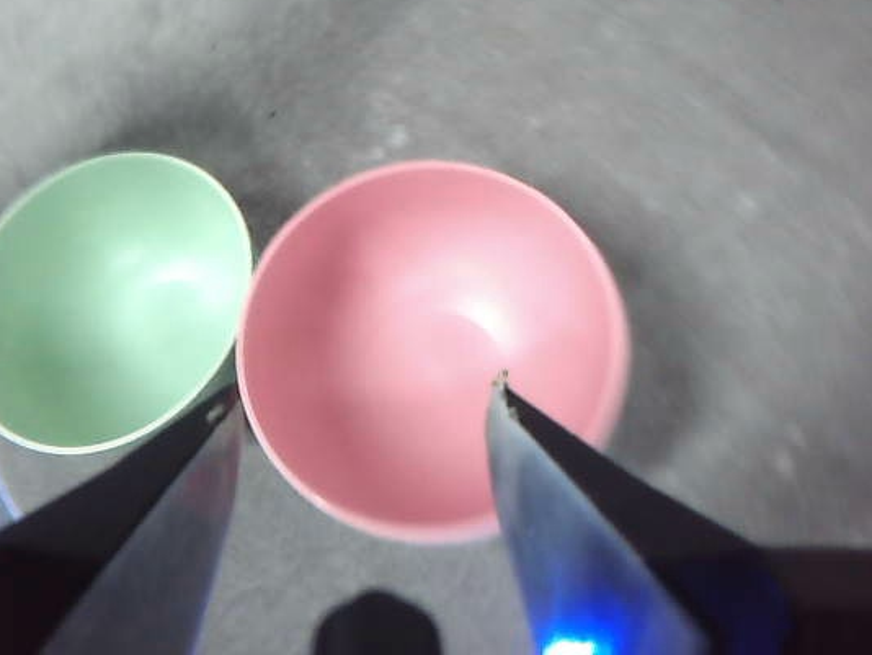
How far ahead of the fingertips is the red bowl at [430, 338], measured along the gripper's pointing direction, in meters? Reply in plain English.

0.210 meters along the approach axis.

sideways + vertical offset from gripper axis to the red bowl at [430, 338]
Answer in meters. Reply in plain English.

Move 0.032 meters to the right and 0.095 meters down.

